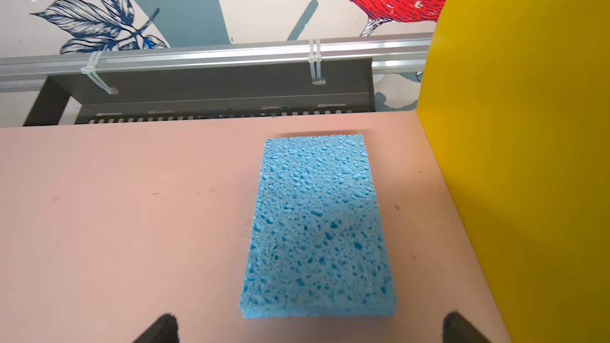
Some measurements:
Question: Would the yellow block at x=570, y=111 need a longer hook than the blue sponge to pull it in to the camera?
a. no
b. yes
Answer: a.

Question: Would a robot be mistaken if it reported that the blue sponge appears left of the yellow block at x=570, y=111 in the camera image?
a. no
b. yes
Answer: a.

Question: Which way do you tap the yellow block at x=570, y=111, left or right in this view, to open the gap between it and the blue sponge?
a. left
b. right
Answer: b.

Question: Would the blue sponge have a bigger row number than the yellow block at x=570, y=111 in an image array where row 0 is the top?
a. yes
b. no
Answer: a.

